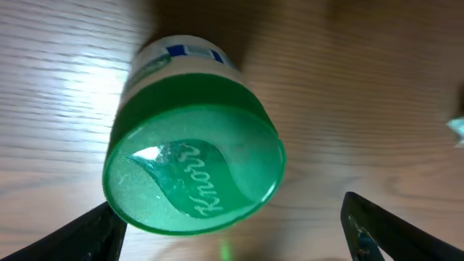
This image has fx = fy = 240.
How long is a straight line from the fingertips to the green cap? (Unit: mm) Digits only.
36
